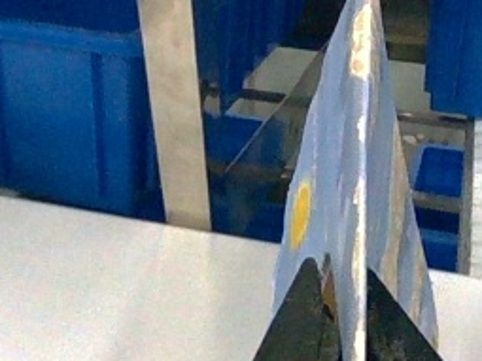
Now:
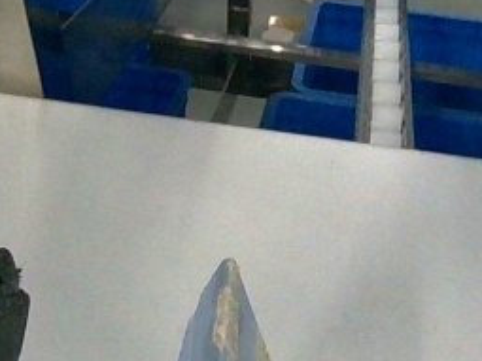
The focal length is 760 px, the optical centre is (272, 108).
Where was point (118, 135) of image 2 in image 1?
[269, 263]
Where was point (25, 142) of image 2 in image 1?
[199, 266]
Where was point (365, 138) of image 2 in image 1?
[465, 272]
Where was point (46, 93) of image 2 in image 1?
[213, 227]
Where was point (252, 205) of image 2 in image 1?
hidden
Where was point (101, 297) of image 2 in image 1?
out of view
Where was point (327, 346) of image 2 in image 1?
out of view
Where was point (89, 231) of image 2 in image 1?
[251, 337]
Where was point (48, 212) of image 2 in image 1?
[219, 321]
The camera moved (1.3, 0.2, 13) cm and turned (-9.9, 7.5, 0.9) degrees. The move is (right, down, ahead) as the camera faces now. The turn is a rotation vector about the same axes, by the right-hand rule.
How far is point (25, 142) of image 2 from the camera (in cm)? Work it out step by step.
In image 1: (199, 266)
Lens distortion: small
Without the rotation = (199, 266) rotated by (9.9, -7.5, -0.9) degrees = (101, 136)
Disparity in x = 101 − 25 = 76 px
Pixels from centre = 101 − 272 = -171 px
Depth = (focal length × move right − pixels from centre × move ahead) / disparity = (760 × 1.3 − (-171) × 13) / 76 = (988 − (-2223)) / 76 = 3211 / 76 = 42.2 cm
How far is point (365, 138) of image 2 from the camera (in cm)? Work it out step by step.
In image 1: (465, 272)
Lens distortion: small
Without the rotation = (465, 272) rotated by (9.9, -7.5, -0.9) degrees = (360, 134)
Disparity in x = 360 − 365 = -5 px, too small to triangulate
Estimated depth ≈ 54.2 cm
